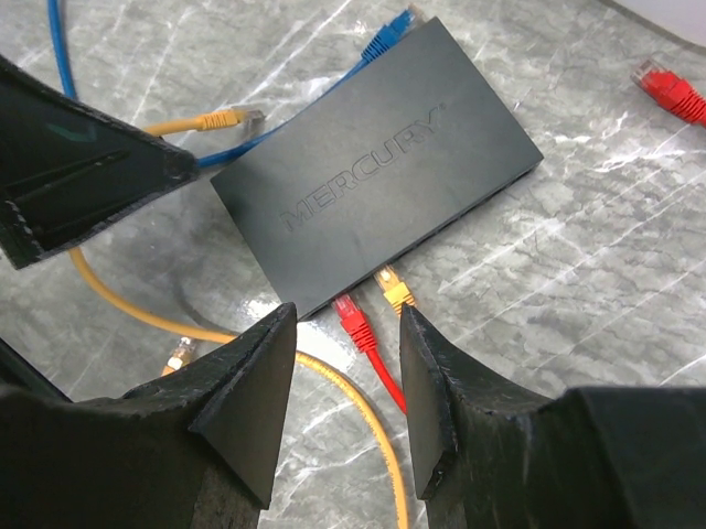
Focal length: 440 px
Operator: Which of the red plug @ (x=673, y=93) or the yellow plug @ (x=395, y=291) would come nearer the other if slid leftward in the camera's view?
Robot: the red plug
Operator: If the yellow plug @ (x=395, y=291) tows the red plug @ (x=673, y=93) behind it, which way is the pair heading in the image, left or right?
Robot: left
